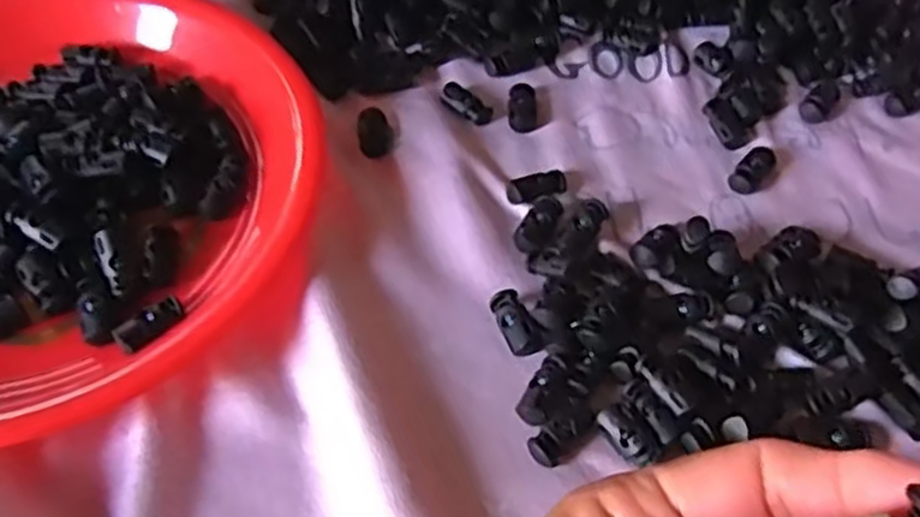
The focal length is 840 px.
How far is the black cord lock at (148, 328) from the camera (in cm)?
32.7
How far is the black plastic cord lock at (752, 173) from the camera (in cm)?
40.3
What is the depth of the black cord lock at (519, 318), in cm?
34.3
